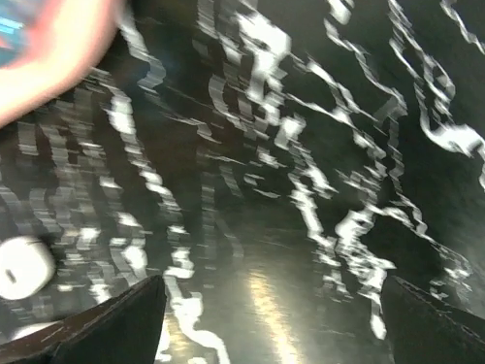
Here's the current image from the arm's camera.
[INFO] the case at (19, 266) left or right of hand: left
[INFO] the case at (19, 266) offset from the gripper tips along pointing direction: 10.0 cm
